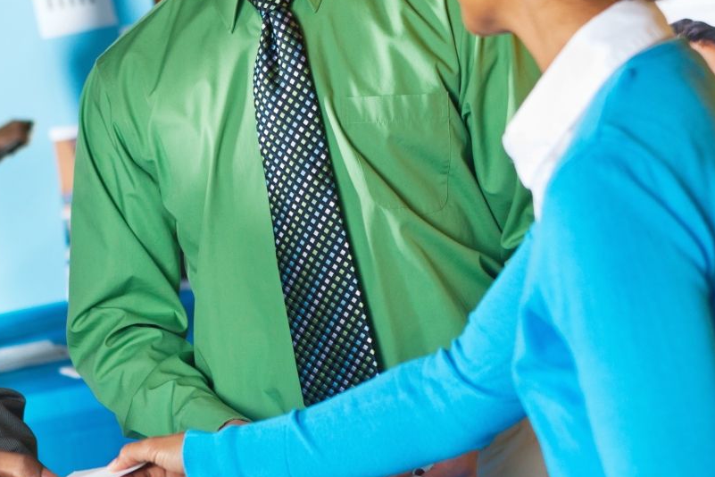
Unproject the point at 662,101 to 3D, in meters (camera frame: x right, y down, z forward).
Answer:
(0.22, -0.10, 0.98)

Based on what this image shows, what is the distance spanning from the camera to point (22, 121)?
410cm

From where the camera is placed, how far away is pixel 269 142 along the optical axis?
175 centimetres

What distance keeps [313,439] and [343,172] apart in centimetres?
52

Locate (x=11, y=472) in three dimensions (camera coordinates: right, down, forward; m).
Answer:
(-0.39, 0.27, 1.50)

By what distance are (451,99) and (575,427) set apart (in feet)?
2.70

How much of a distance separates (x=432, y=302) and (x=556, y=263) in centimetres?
77

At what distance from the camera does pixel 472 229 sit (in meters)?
1.79

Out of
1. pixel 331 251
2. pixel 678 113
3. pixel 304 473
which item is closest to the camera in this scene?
pixel 678 113

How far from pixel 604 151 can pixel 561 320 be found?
12 cm

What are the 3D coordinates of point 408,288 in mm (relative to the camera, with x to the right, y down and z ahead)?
(64, 64, 1735)

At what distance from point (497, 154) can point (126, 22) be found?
2578 mm

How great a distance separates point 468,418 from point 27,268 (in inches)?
128

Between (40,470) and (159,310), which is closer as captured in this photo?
(40,470)

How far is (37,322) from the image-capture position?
372cm

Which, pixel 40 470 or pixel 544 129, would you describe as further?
pixel 40 470

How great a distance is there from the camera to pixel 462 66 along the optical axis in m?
1.78

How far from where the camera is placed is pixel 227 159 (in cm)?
176

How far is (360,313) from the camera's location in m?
1.73

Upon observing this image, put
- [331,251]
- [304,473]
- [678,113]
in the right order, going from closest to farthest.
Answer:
[678,113]
[304,473]
[331,251]

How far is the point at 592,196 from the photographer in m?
0.94

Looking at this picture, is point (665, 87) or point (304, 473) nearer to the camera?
point (665, 87)

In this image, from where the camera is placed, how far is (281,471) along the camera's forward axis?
132 cm
